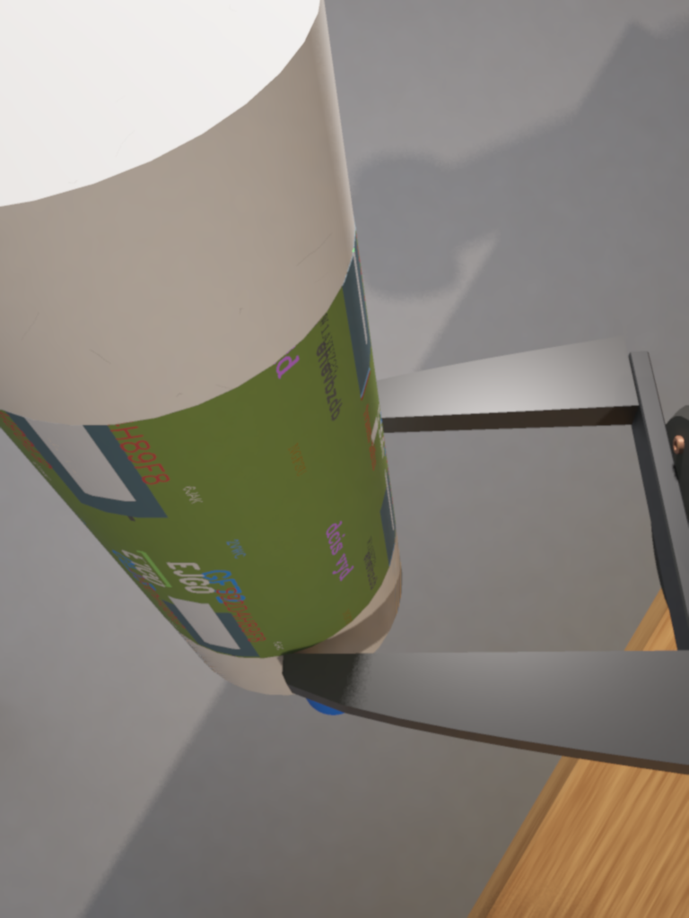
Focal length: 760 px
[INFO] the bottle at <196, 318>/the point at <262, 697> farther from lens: the point at <262, 697>
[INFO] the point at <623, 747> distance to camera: 0.180 m
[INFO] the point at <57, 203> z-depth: 0.083 m
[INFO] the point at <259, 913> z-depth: 1.363 m
